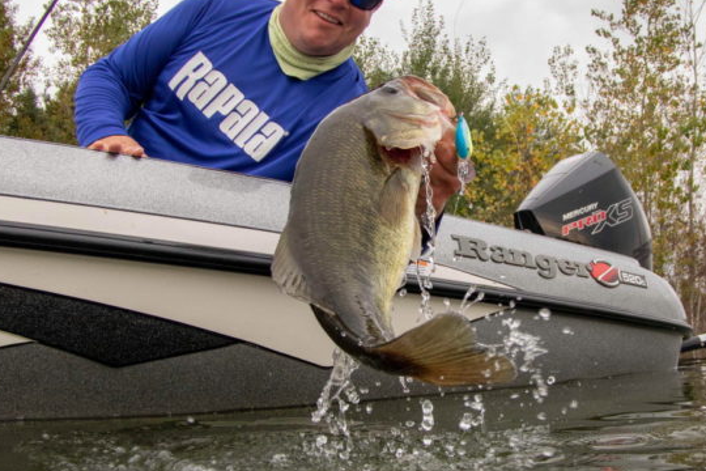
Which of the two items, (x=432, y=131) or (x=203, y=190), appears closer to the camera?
(x=432, y=131)

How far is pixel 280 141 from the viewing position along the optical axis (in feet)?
12.7

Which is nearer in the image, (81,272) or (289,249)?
(289,249)

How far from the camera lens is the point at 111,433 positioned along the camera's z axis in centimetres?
302

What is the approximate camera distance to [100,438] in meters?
2.88

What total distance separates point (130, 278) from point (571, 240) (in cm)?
292

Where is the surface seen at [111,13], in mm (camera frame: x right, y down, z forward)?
(-4831, -4453, 18467)

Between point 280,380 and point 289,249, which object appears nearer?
point 289,249

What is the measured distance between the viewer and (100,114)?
371 centimetres

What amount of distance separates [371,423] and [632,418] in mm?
987

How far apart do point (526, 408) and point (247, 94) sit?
6.02 feet

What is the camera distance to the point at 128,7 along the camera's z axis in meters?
18.7

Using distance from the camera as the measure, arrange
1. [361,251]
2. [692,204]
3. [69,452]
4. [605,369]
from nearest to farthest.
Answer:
[361,251], [69,452], [605,369], [692,204]

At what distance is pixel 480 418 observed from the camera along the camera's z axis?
3499mm

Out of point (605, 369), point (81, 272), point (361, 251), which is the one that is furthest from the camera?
point (605, 369)

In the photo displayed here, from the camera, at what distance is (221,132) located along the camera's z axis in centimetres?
391

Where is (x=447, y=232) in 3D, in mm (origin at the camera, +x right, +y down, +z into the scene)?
(460, -15, 4207)

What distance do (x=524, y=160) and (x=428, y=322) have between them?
1389 cm

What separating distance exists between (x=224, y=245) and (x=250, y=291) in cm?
22

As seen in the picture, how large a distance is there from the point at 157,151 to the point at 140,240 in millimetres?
904

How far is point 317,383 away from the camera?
3.77m

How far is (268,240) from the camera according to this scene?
3502 mm

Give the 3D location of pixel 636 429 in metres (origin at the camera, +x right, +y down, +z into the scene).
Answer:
(0.94, 0.65, 2.82)
